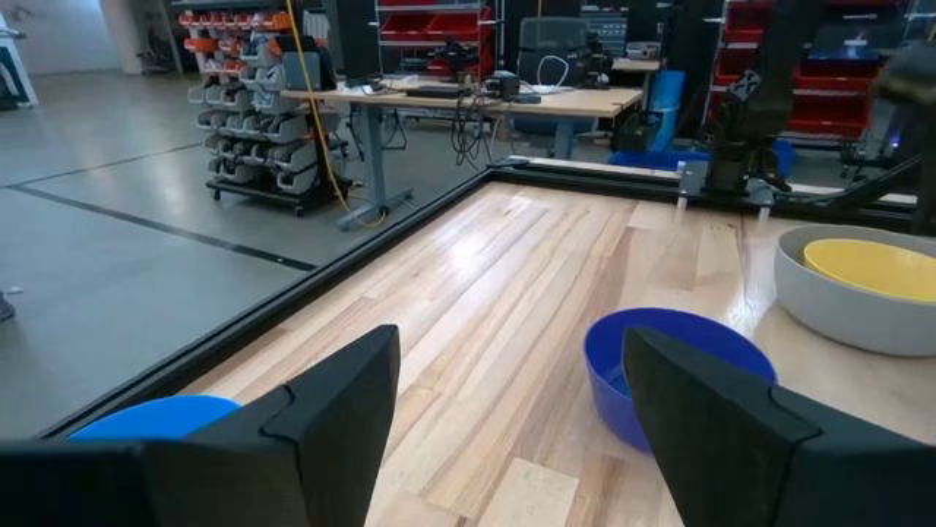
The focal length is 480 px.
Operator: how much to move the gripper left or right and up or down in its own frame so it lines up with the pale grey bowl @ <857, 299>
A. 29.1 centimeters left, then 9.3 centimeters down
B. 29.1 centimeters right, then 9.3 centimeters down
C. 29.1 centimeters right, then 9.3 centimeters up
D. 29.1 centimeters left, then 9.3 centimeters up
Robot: B.
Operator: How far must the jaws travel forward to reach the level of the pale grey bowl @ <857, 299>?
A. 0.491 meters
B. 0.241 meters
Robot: B.
